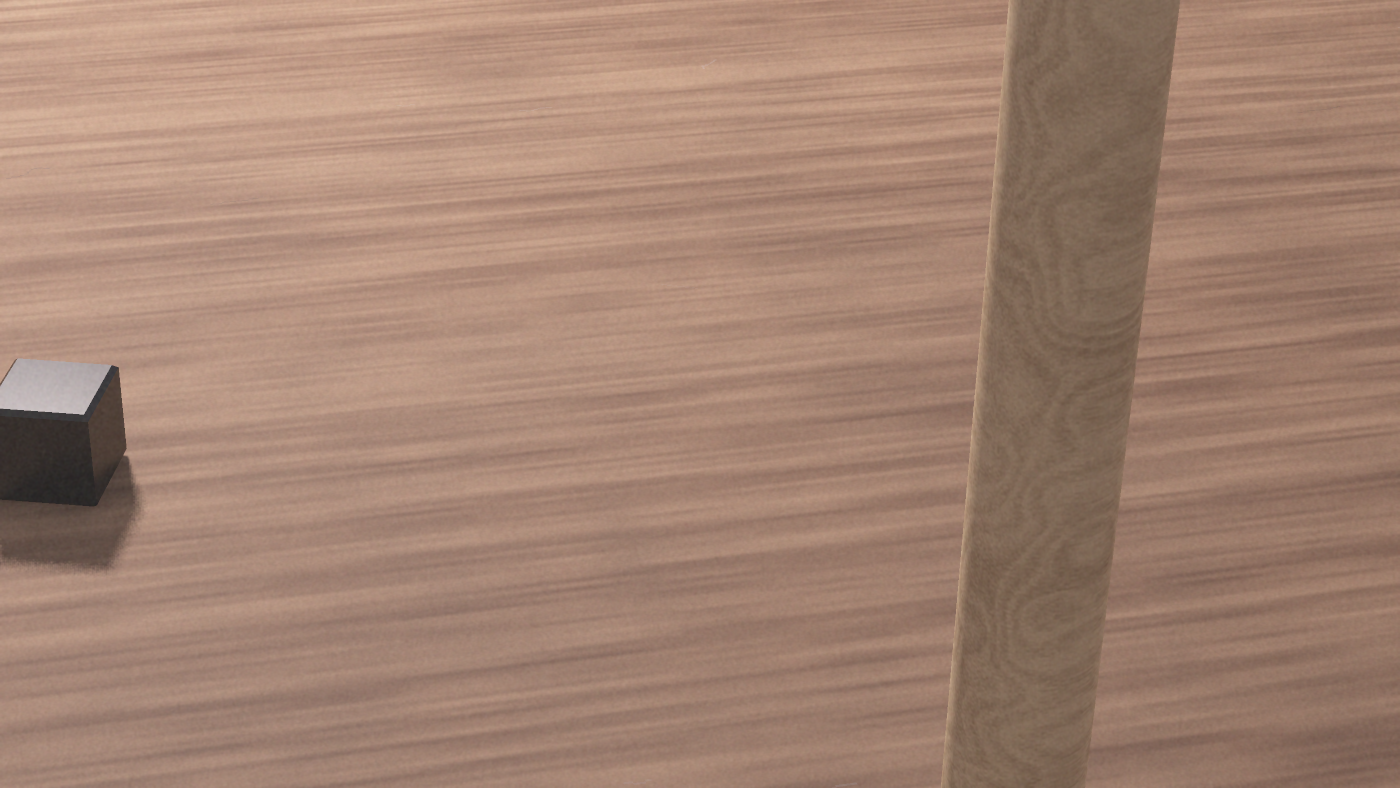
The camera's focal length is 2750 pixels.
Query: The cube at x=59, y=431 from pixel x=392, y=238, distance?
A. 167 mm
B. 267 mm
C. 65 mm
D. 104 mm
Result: A
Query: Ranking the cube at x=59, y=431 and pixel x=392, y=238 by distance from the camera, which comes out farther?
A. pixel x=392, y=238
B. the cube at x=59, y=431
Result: A
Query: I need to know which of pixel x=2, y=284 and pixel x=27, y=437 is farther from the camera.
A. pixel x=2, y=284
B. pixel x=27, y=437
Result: A
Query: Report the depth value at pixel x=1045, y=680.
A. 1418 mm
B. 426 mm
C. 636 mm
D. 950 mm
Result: B
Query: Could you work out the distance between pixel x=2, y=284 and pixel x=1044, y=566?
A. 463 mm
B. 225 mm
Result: A
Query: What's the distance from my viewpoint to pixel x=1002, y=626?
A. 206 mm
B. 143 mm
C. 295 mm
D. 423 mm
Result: D
